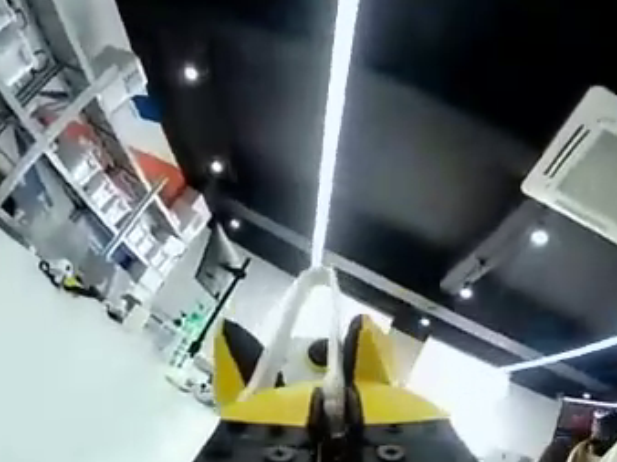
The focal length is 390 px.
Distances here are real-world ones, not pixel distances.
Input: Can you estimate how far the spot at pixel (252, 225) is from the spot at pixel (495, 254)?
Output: approximately 3.45 meters
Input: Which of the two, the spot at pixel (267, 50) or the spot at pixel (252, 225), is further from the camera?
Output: the spot at pixel (252, 225)
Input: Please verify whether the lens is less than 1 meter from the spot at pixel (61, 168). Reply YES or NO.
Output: NO
